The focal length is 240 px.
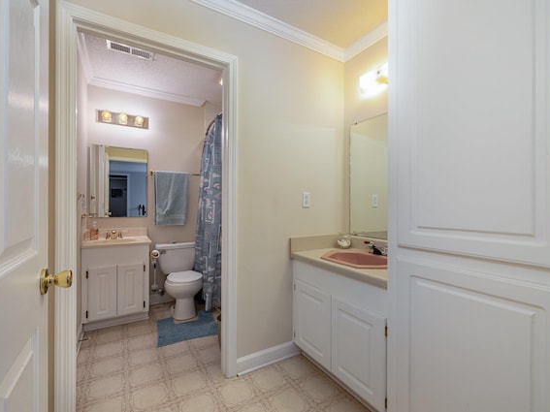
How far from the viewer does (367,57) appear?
6.69 feet

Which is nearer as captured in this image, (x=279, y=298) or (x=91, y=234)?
(x=279, y=298)

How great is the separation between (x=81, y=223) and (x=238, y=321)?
1919mm

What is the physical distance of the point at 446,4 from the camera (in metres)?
0.93

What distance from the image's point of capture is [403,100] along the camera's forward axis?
1.07 meters

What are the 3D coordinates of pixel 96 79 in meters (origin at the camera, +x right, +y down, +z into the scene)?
(-1.98, -1.41, 2.64)

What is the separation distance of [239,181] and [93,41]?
1.81 meters

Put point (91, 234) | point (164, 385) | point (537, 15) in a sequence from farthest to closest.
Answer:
point (91, 234)
point (164, 385)
point (537, 15)

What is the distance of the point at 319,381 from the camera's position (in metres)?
1.70

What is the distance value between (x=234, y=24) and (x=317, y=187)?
1.36 m

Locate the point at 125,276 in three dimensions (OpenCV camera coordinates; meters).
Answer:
(-1.53, 0.72, 2.44)

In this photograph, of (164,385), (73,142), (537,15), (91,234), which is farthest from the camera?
(91,234)

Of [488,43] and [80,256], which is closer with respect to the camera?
[488,43]

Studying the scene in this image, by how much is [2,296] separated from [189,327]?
2286 mm

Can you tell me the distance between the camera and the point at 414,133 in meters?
1.03

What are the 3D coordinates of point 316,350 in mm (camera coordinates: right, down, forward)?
(286, 1006, 1709)

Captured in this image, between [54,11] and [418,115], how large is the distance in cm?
181

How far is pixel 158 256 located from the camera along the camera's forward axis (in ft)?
9.18

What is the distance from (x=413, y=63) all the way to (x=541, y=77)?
0.42 metres

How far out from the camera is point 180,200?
3137 millimetres

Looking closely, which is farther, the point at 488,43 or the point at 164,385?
the point at 164,385

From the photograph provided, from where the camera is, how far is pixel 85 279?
2259mm

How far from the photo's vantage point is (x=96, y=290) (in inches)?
90.5
